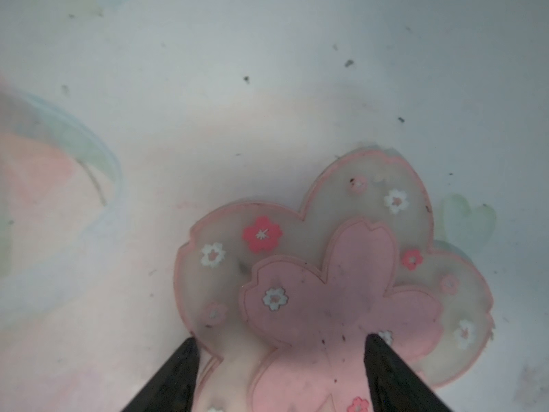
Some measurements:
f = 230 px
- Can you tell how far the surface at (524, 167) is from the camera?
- Close to 5.0 inches.
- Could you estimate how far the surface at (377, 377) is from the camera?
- Depth: 3.2 inches.
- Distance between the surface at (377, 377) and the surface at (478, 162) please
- Around 4.5 inches.
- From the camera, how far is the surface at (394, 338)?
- About 4.2 inches from the camera.
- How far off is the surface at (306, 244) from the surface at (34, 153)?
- They're about 4.3 inches apart.
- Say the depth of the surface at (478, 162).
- Maybe 4.8 inches.
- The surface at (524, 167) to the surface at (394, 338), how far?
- Close to 4.5 inches.
